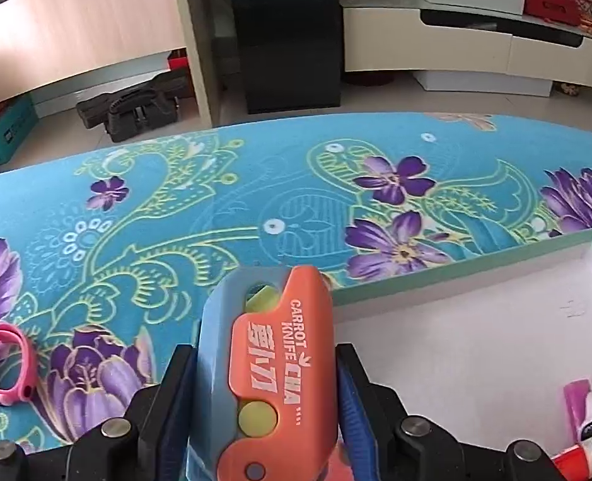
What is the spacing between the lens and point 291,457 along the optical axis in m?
0.088

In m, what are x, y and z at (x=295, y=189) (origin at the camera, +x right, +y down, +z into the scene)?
(0.000, -0.040, 0.303)

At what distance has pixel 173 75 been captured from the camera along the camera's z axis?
1.210 m

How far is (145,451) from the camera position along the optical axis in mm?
66

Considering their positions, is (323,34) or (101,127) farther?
(101,127)

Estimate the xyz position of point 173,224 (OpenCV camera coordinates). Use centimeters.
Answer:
(-9.4, -1.3, 28.6)

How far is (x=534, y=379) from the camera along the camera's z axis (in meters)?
0.186

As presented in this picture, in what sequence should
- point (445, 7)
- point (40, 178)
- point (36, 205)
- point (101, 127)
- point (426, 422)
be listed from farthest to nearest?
point (101, 127)
point (445, 7)
point (40, 178)
point (36, 205)
point (426, 422)

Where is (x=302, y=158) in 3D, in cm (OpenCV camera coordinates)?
(0.7, -7.0, 32.7)

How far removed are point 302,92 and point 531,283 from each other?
3.668 feet

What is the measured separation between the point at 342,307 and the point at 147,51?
1.342 metres

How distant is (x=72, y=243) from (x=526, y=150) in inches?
16.69

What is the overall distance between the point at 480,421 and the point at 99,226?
12.04 inches

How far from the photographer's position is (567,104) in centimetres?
135.0

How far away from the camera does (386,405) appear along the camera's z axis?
0.276 feet

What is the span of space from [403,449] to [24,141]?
177.3 centimetres

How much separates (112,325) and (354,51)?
118.6 centimetres

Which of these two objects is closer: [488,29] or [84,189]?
[84,189]

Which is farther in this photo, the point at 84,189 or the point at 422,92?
the point at 422,92

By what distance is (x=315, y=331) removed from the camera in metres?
0.108

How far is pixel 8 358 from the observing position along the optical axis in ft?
0.687

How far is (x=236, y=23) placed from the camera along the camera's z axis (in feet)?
3.377

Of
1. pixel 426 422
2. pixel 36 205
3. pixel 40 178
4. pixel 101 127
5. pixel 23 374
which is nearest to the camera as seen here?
pixel 426 422
